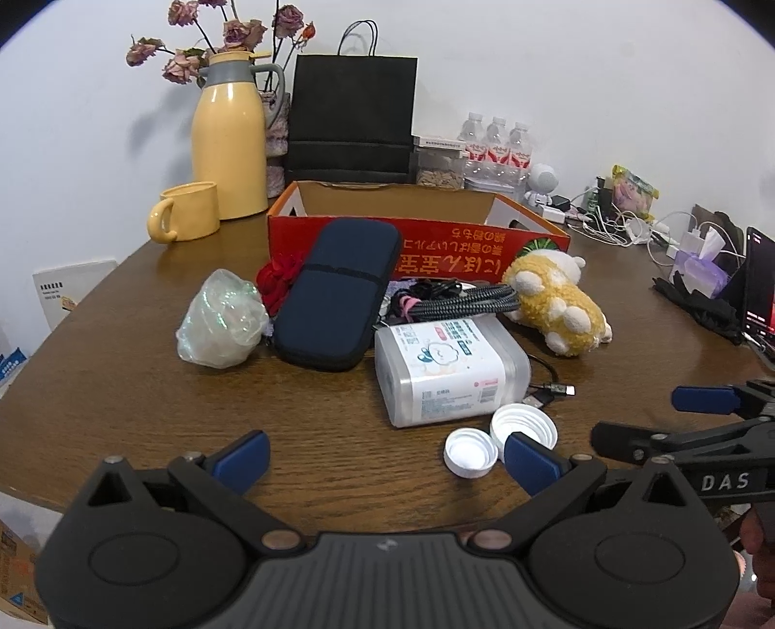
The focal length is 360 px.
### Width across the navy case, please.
2.6 inches.

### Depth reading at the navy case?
9.7 inches.

